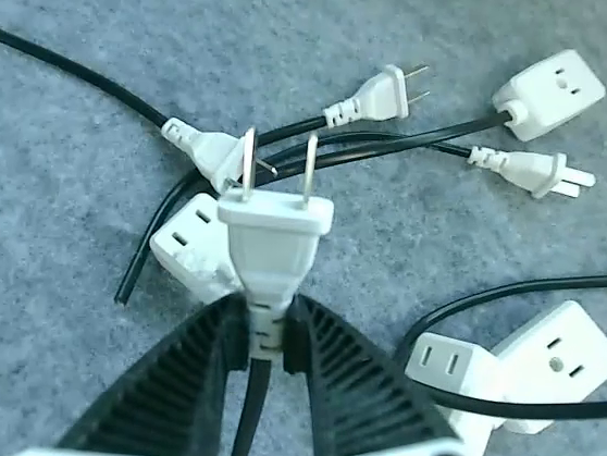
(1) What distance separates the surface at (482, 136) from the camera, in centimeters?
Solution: 23.5 centimeters
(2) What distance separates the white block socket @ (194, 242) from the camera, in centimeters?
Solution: 17.6 centimeters
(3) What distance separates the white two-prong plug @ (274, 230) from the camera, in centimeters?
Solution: 10.5 centimeters
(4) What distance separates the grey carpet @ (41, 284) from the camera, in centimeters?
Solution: 18.1 centimeters
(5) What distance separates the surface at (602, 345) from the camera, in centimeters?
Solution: 18.4 centimeters
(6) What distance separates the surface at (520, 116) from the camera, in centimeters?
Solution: 22.0 centimeters
